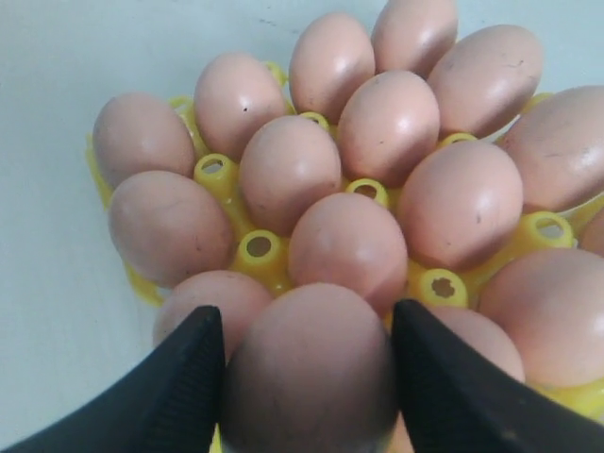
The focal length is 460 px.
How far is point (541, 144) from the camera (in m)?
0.179
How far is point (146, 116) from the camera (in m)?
0.192
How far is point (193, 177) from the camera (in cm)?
20.2
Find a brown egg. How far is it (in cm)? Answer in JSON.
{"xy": [309, 387], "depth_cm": 9.5}
